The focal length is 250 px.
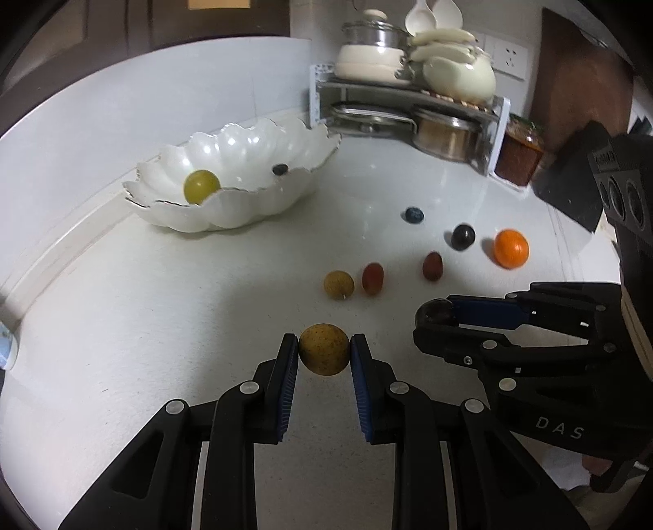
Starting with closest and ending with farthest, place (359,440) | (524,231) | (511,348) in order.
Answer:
(511,348) → (359,440) → (524,231)

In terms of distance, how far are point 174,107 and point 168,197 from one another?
0.169 meters

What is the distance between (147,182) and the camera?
0.883ft

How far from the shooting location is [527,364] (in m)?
0.071

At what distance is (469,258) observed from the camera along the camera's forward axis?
9.22 inches

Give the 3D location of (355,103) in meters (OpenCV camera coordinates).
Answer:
(0.087, -0.471, 0.557)

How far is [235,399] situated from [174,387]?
11.4cm

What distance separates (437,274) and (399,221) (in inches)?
3.60

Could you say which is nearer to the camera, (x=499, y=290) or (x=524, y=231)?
(x=499, y=290)

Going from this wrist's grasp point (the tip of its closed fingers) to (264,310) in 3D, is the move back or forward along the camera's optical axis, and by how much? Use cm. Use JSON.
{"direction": "forward", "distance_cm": 6.3}

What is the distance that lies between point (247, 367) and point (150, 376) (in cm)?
8.2

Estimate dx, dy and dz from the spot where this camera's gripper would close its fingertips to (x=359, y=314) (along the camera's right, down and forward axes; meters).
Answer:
(0.028, -0.006, 0.060)

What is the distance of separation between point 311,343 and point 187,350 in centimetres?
11.2

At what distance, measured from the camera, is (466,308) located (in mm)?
139

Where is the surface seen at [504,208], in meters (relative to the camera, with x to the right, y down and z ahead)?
(0.289, -0.110, 0.315)

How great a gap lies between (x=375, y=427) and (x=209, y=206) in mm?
198

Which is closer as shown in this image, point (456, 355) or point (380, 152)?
point (456, 355)

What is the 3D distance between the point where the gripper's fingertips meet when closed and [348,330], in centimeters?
5.4

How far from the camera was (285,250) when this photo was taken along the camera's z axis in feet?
0.783

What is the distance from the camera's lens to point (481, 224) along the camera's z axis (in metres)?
0.279

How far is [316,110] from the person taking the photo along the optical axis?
18.54 inches

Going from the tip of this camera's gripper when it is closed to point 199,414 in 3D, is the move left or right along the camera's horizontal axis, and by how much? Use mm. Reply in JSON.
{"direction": "left", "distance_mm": 41}

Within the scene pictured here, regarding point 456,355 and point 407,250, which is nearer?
point 456,355

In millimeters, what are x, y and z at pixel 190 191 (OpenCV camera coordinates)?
(-158, -102, 255)

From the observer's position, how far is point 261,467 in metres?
0.114

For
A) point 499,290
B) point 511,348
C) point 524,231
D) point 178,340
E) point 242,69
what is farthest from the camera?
point 242,69

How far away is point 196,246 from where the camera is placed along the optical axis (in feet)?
0.807
